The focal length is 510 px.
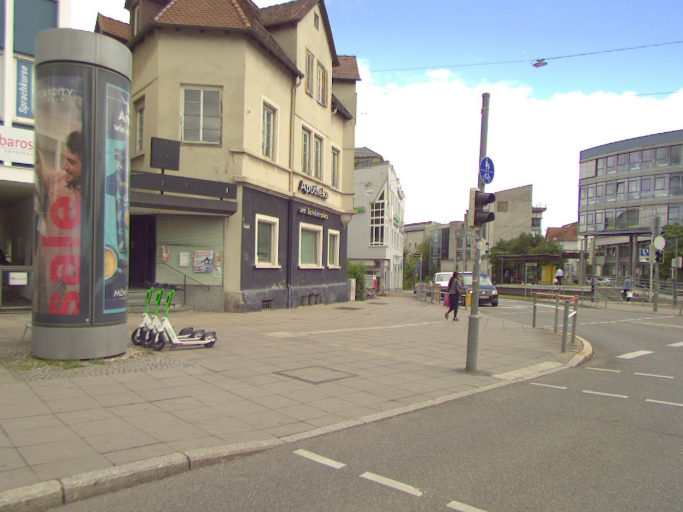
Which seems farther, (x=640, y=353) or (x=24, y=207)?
(x=640, y=353)

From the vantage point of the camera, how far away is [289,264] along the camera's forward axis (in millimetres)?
19684

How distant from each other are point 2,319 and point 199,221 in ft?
20.8

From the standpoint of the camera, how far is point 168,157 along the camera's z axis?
13961 millimetres

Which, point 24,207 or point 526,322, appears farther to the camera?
point 526,322

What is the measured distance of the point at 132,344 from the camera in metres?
9.05

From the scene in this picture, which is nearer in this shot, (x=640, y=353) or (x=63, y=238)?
(x=63, y=238)

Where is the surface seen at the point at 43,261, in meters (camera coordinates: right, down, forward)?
(-4.46, 0.07, 7.22)

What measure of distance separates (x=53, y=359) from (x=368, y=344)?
573 cm

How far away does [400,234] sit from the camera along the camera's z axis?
55847 mm

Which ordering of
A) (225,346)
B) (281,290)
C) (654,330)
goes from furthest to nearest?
1. (281,290)
2. (654,330)
3. (225,346)

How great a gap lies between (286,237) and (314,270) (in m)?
2.85

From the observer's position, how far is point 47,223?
721 cm

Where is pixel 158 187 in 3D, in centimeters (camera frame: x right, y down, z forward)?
(-514, -184, 1387)

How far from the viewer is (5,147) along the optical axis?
11.5 metres

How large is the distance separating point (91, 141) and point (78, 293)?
2.22 meters

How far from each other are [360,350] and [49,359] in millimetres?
5230

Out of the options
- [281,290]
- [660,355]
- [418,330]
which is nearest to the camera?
[660,355]

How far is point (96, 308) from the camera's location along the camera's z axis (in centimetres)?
738

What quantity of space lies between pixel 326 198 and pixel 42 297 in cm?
1671

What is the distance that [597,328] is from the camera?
1548 cm

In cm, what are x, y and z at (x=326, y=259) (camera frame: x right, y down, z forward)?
(-73, 17, 2326)

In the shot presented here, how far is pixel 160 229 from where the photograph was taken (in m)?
15.5
